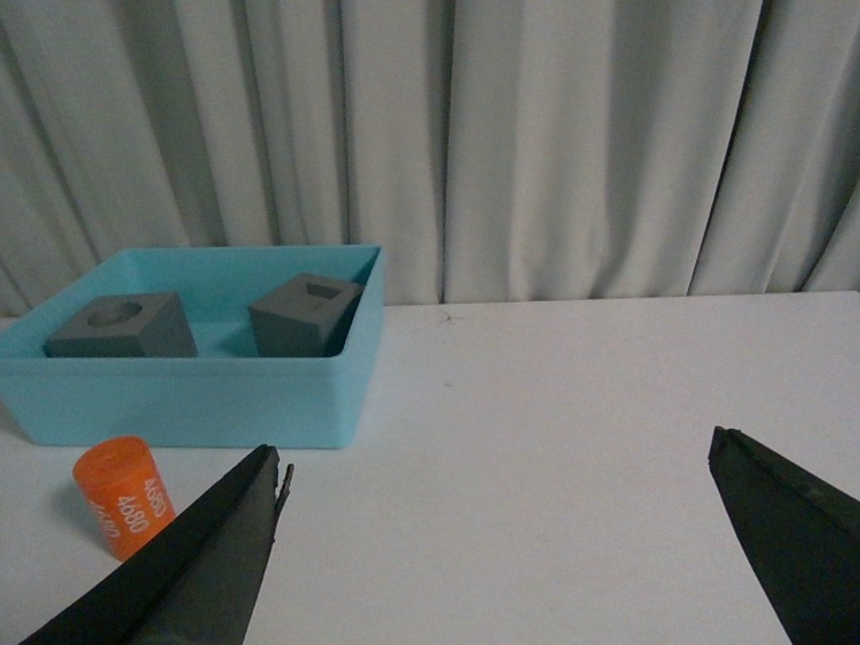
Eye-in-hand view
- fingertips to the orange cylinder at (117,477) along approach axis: 17.5 centimeters
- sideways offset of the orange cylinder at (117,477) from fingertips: 21.4 centimeters to the left
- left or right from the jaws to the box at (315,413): left
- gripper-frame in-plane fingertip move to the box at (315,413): 10.6 centimeters to the left; 21.7 centimeters down
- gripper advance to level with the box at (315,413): 27.8 centimeters
